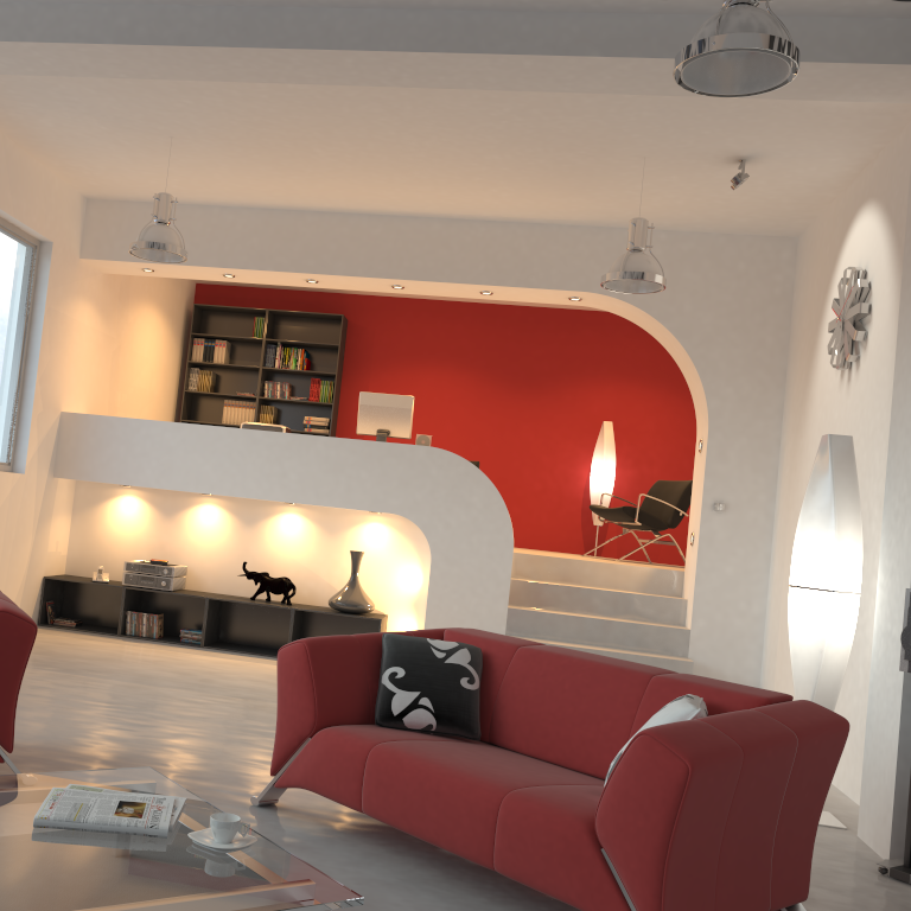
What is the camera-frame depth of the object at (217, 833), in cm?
269.9
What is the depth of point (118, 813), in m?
2.808
